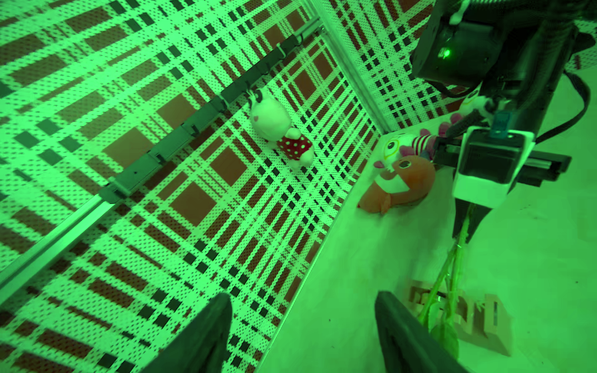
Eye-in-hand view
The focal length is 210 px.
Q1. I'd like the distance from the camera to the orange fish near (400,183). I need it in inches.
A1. 18.1

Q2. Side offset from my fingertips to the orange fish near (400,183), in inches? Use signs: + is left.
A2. -8.5

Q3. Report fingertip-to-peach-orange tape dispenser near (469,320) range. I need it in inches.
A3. 11.8

